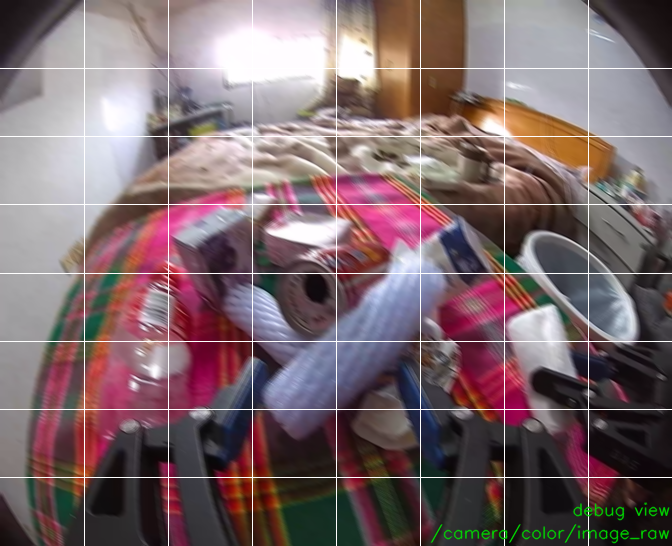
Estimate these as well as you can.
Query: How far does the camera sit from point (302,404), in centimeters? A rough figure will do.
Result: 10
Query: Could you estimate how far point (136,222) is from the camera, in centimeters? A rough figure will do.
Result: 33
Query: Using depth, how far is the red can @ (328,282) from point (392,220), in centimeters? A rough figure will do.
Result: 21
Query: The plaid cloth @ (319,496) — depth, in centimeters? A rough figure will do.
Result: 11
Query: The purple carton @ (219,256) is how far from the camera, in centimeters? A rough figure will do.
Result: 17
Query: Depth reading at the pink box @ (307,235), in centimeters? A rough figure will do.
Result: 22
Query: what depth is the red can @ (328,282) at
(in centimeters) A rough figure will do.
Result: 13
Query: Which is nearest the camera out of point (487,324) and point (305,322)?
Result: point (305,322)
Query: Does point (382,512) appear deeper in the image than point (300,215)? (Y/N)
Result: N.
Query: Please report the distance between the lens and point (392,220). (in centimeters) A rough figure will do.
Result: 31
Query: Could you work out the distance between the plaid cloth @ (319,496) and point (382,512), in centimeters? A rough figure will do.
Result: 4
